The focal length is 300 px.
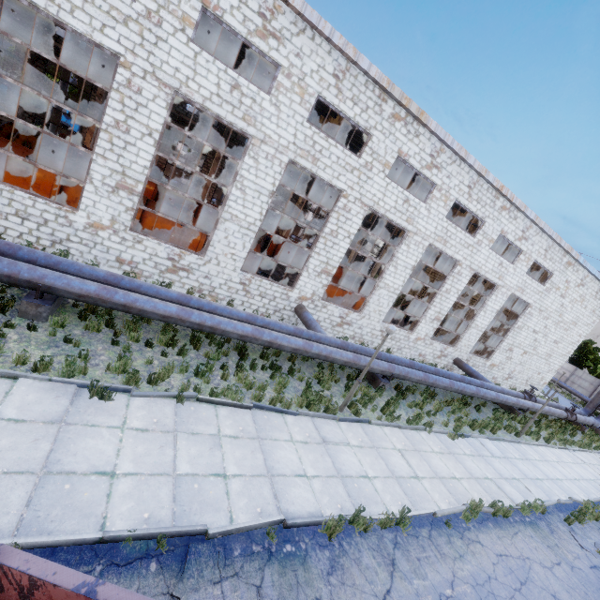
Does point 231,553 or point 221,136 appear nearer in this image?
point 231,553

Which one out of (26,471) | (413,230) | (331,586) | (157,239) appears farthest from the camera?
(413,230)

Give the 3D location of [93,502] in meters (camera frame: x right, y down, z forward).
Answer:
(-3.18, 3.11, 4.62)

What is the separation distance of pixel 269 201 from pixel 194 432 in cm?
927

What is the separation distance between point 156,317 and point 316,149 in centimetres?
904

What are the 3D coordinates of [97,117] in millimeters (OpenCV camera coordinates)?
(-15445, -13875, 22828)

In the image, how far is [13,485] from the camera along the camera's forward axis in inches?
171

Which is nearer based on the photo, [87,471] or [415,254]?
[87,471]

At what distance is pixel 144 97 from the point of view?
9.80m

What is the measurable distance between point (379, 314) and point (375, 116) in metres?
9.86

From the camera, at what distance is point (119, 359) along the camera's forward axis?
735cm

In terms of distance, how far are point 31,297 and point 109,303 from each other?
169cm

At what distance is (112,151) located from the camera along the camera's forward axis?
10117mm

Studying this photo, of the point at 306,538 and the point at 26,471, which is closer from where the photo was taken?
the point at 26,471

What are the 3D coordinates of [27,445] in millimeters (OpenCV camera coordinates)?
(-4447, 2380, 4898)

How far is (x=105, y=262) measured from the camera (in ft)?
37.5

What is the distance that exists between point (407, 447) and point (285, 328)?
19.2 ft

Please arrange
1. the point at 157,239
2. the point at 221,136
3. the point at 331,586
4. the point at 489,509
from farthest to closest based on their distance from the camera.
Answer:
1. the point at 221,136
2. the point at 157,239
3. the point at 489,509
4. the point at 331,586

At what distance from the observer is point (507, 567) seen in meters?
7.34

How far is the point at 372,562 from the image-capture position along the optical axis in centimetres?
585

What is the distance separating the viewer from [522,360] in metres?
25.0

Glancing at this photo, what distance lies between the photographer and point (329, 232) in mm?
14094

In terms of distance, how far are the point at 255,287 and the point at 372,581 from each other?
35.4ft
